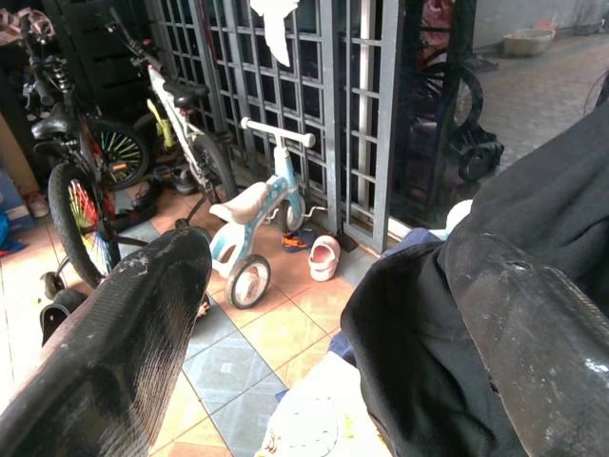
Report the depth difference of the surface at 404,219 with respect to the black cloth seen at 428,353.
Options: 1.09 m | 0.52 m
1.09 m
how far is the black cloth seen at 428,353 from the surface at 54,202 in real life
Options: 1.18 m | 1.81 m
1.18 m
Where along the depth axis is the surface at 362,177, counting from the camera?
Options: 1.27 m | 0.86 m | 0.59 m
1.27 m
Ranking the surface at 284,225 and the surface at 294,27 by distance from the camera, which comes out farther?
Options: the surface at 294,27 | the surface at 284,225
the surface at 284,225
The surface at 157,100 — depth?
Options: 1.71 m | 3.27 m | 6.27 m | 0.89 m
1.71 m
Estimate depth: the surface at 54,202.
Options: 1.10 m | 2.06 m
1.10 m
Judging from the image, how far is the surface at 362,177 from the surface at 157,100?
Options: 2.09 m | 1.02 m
1.02 m
